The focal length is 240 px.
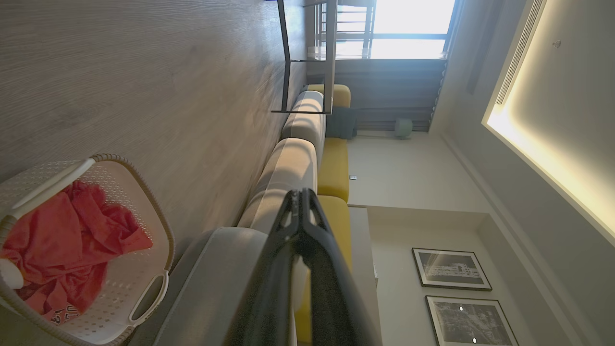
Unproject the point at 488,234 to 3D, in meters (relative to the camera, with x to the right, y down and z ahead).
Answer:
(2.016, 0.774, 2.506)

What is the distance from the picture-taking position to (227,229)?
766 millimetres

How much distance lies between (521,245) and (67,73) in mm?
3206

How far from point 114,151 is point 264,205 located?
76.8 centimetres

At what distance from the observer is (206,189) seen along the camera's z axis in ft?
2.966

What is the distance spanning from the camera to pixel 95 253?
40.6 centimetres

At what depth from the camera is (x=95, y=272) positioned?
427mm

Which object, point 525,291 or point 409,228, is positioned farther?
point 409,228

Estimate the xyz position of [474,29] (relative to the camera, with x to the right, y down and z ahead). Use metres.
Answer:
(2.446, -1.941, 3.267)

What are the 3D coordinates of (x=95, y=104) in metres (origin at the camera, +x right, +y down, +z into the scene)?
(-0.431, -0.123, 0.467)

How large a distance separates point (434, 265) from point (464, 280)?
286 mm

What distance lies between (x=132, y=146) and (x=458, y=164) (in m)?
4.081

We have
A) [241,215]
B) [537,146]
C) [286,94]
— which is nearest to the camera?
[241,215]

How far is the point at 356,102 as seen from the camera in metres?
4.087

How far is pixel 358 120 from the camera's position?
4.256 meters

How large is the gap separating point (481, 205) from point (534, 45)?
1.872 metres

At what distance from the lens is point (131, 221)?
452 mm

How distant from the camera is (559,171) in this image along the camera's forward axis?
2.046 metres

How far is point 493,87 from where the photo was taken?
304.5 cm

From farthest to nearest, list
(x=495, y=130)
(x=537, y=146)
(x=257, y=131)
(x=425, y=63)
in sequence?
1. (x=425, y=63)
2. (x=495, y=130)
3. (x=537, y=146)
4. (x=257, y=131)

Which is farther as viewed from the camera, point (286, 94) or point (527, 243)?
point (527, 243)

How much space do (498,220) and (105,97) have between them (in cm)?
329.1

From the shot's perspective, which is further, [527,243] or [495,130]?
[495,130]
